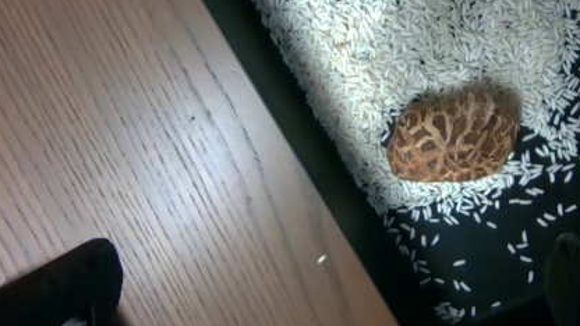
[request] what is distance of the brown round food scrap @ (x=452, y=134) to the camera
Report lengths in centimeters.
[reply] ~20.7 cm.
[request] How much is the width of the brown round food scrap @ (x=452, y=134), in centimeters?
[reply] ~4.3 cm.
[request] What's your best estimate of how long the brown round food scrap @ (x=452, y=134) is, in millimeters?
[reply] ~64 mm.
